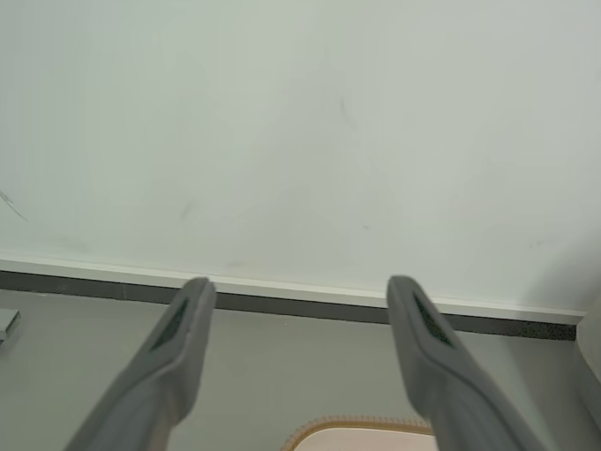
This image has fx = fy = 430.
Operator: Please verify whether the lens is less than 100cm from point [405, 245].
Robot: yep
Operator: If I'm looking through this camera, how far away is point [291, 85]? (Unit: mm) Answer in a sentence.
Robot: Measured from the camera, point [291, 85] is 567mm away.
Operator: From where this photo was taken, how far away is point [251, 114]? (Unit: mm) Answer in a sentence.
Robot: Point [251, 114] has a depth from the camera of 585mm.
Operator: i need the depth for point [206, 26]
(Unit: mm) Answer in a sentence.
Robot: Point [206, 26] appears at a camera distance of 528mm.
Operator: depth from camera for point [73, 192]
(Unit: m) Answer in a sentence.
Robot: The distance between the lens and point [73, 192] is 0.64m.
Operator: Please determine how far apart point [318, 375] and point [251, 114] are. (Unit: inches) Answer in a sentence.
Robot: Point [251, 114] lies at a distance from point [318, 375] of about 16in.
